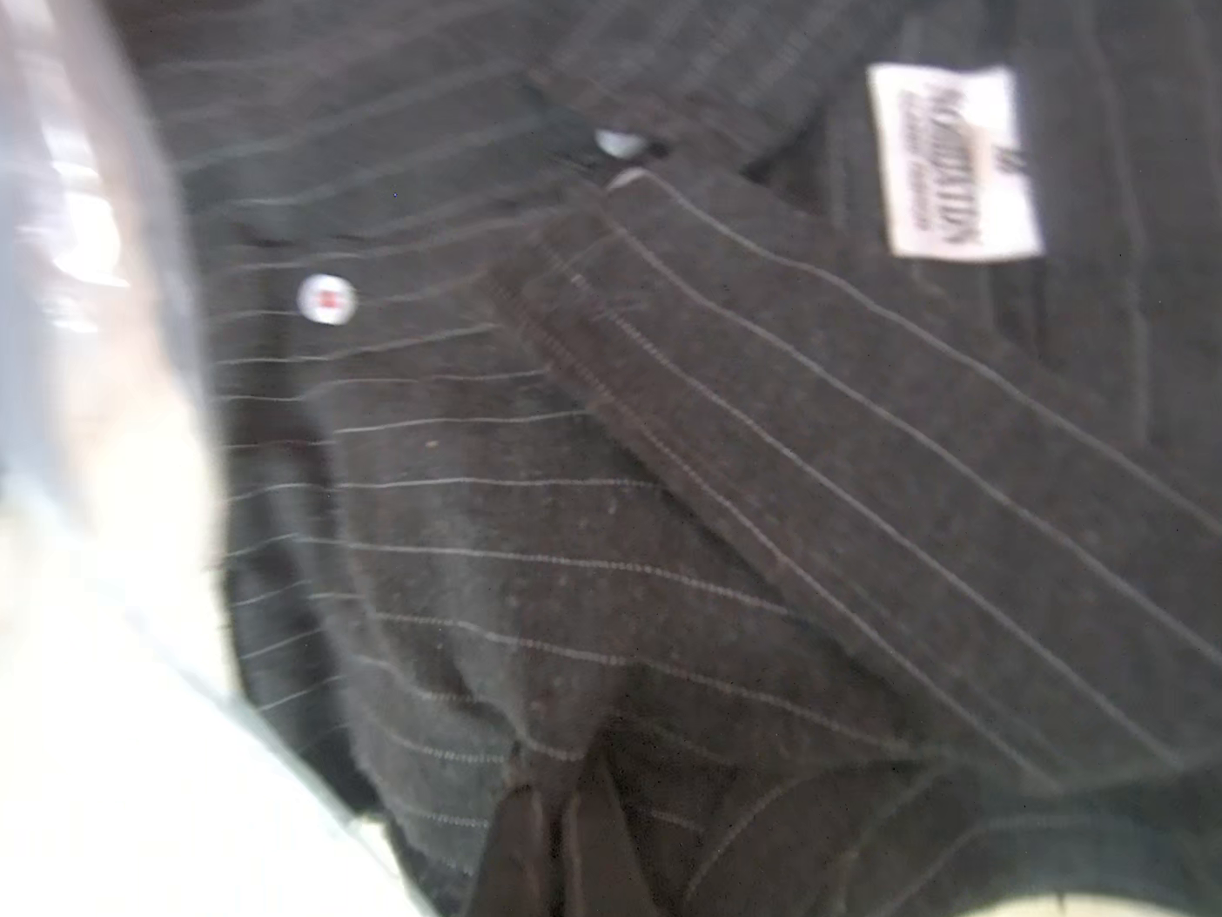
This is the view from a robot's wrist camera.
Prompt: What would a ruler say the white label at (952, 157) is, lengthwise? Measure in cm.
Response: about 3.0 centimetres

